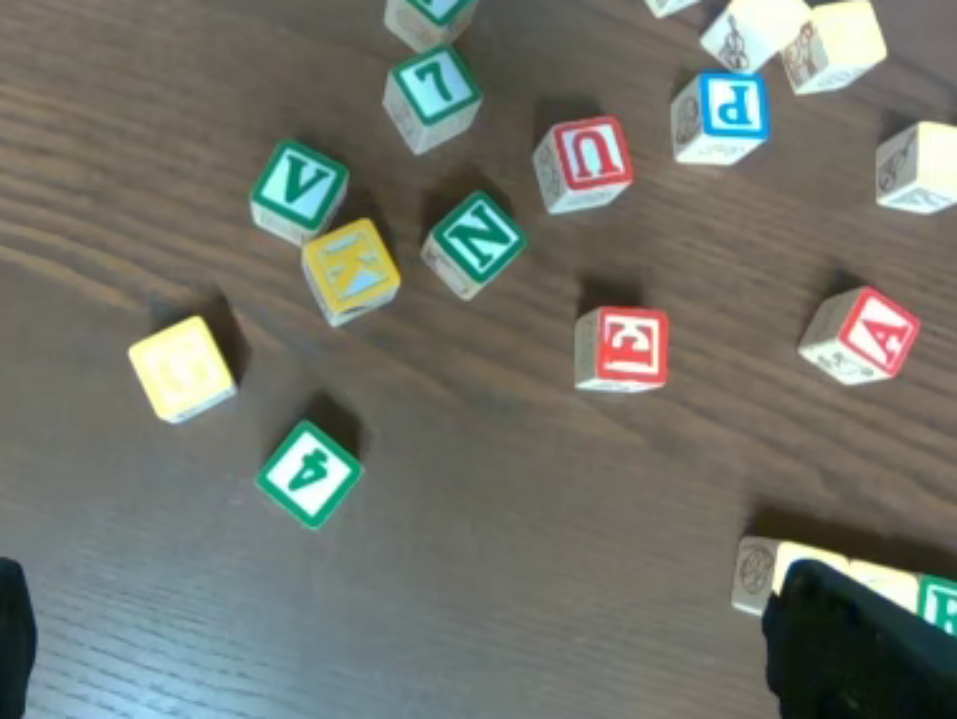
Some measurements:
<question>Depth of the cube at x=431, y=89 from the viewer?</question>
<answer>About 0.340 meters.</answer>
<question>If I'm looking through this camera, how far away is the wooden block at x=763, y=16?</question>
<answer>About 0.364 meters.</answer>
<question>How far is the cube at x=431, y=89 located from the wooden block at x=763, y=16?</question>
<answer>About 0.156 meters.</answer>
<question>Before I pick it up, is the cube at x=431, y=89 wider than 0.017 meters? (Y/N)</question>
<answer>Y.</answer>
